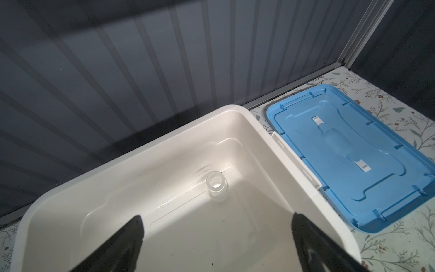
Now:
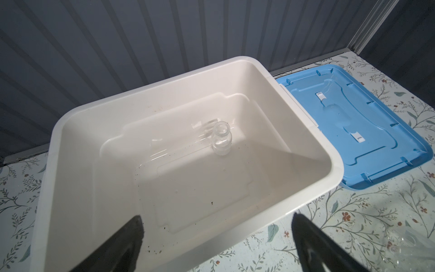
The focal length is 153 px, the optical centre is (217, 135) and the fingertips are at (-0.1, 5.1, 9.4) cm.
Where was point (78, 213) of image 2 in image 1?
out of view
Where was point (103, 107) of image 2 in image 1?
[78, 187]
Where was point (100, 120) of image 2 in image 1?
[77, 197]
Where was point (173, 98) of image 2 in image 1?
[158, 160]
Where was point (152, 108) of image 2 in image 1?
[135, 173]
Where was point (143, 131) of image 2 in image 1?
[129, 193]
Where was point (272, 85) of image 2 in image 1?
[263, 138]
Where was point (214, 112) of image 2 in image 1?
[207, 157]
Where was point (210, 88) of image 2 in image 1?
[198, 140]
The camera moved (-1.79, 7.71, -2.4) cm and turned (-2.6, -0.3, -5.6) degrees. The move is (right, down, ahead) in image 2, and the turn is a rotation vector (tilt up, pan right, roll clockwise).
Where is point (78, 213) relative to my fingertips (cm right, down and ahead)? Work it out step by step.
In image 1: out of view, so can't triangulate
Estimated depth: about 18.4 cm
Right of the camera: about -16.9 cm
Down from the camera: about 8.7 cm
Offset = (right, down, depth) - fingertips = (-16.9, 8.7, 18.4) - (-0.1, 5.1, 9.4) = (-16.8, 3.6, 9.0) cm
Between the fingers? no
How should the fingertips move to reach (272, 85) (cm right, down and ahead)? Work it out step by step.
In image 1: (263, 138)
Lens distortion: small
Corrected for the turn = (263, 138) rotated by (2.6, 0.3, 5.6) degrees = (264, 136)
Parallax in y = 136 - 85 = 51 px
Pixels from centre = 136 - 135 = 1 px
Depth = (focal length * move down - pixels from centre * move ahead) / parallax = (153 * 7.71 - 1 * (-2.4)) / 51 = (1179.63 - (-2.4)) / 51 = 1182.03 / 51 = 23.2 cm
Right of the camera: about 8.3 cm
Down from the camera: about -7.2 cm
Offset = (right, down, depth) - fingertips = (8.3, -7.2, 23.2) - (-0.1, 5.1, 9.4) = (8.4, -12.3, 13.8) cm
Between the fingers? no
